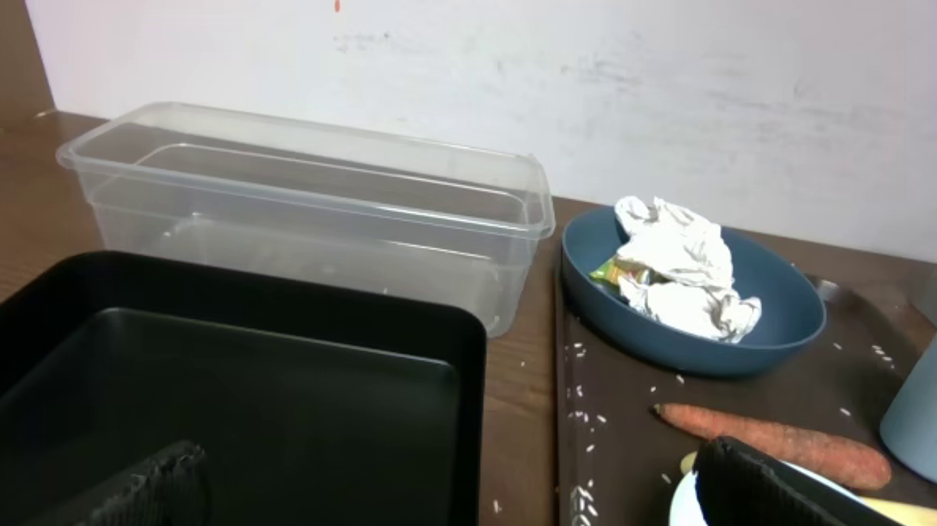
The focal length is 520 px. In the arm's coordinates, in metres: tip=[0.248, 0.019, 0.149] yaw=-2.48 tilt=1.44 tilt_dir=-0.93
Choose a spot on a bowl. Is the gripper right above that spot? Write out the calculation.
Bowl: at (768, 278)
Going straight down, the gripper lands: below the picture
Offset right in the picture ≈ 0.285 m
Offset up in the picture ≈ 0.301 m
Picture right, in the arm's axes = (cos(yaw), sin(yaw)) = (cos(-2.48), sin(-2.48)) = (-0.789, -0.614)
Picture up, in the arm's axes = (-sin(yaw), cos(yaw)) = (0.614, -0.789)
Move = offset right × picture right + offset up × picture up = 0.285 × (-0.789, -0.614) + 0.301 × (0.614, -0.789) = (-0.040, -0.412) m
Goal = tip + move = (0.248, 0.019) + (-0.040, -0.412) = (0.208, -0.393) m
Distance to move = √((-0.040)² + (-0.412)²) = 0.414 m
Lined up (within 0.02 m)? 0.414 ≥ 0.02, so no
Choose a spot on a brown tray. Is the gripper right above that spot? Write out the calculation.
Brown tray: at (831, 379)
Going straight down, the gripper lands: below the picture
Offset right in the picture ≈ 0.316 m
Offset up in the picture ≈ 0.224 m
Picture right, in the arm's axes = (cos(yaw), sin(yaw)) = (cos(-2.48), sin(-2.48)) = (-0.789, -0.614)
Picture up, in the arm's axes = (-sin(yaw), cos(yaw)) = (0.614, -0.789)
Move = offset right × picture right + offset up × picture up = 0.316 × (-0.789, -0.614) + 0.224 × (0.614, -0.789) = (-0.112, -0.371) m
Goal = tip + move = (0.248, 0.019) + (-0.112, -0.371) = (0.136, -0.352) m
Distance to move = √((-0.112)² + (-0.371)²) = 0.388 m
Lined up (within 0.02 m)? 0.388 ≥ 0.02, so no
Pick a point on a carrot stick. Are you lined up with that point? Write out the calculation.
Carrot stick: at (824, 452)
Going straight down, the gripper lands: below the picture
Offset right in the picture ≈ 0.236 m
Offset up in the picture ≈ 0.131 m
Picture right, in the arm's axes = (cos(yaw), sin(yaw)) = (cos(-2.48), sin(-2.48)) = (-0.789, -0.614)
Picture up, in the arm's axes = (-sin(yaw), cos(yaw)) = (0.614, -0.789)
Move = offset right × picture right + offset up × picture up = 0.236 × (-0.789, -0.614) + 0.131 × (0.614, -0.789) = (-0.106, -0.248) m
Goal = tip + move = (0.248, 0.019) + (-0.106, -0.248) = (0.142, -0.229) m
Distance to move = √((-0.106)² + (-0.248)²) = 0.270 m
Lined up (within 0.02 m)? 0.270 ≥ 0.02, so no
